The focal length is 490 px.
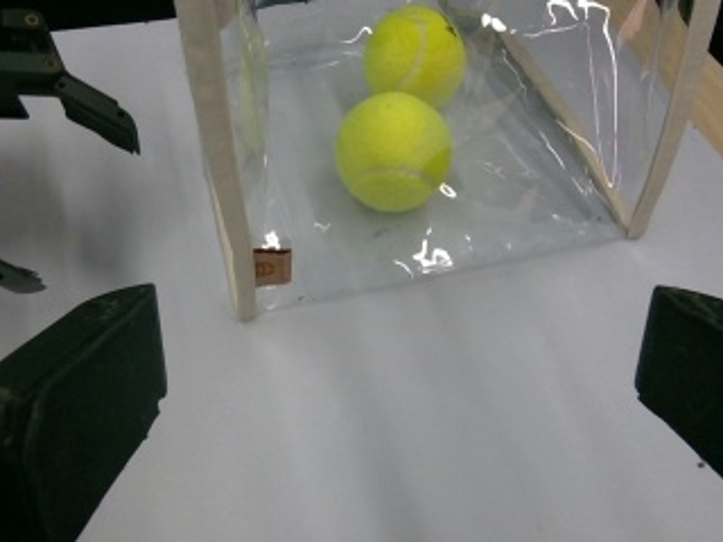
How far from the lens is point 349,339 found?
261 mm

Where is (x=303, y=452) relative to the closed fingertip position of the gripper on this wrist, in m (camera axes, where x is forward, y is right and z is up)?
(0.119, -0.035, -0.078)

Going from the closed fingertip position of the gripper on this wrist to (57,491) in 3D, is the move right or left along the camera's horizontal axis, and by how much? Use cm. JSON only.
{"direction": "left", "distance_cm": 4.4}

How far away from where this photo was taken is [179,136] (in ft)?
1.064

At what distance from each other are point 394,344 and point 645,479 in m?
0.137

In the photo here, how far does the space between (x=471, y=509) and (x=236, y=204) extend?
170 mm

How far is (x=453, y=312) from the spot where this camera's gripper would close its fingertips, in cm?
16.7

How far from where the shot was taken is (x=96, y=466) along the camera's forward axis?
0.216 ft

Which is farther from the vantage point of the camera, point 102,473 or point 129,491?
point 129,491

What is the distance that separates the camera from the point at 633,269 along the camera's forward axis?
0.296m

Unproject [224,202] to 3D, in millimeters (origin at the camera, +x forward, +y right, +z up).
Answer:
(183, -51, 26)

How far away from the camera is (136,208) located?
0.966ft

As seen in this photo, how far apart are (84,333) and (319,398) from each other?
0.185 meters

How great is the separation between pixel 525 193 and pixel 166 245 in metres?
0.226

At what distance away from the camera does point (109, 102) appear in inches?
8.88

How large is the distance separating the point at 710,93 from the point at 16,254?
52.9 centimetres

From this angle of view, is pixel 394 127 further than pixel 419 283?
No

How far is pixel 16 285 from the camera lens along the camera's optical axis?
0.200 m

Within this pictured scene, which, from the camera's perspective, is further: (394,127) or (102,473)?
(394,127)

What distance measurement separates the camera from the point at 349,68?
1.217 ft

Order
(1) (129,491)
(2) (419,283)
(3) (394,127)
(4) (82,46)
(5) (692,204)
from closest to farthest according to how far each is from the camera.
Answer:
(1) (129,491) → (3) (394,127) → (2) (419,283) → (5) (692,204) → (4) (82,46)

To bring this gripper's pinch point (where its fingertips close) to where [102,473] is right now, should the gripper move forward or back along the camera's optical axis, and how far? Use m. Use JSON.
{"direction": "back", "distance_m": 0.045}

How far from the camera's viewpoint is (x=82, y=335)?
0.069 meters

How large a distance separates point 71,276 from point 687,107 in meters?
0.340

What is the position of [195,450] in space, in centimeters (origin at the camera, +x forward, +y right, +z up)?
(22.9, -7.8, -8.4)

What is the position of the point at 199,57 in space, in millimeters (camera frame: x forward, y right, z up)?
(138, -46, 61)

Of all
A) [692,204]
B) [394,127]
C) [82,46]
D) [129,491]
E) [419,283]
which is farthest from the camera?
[82,46]
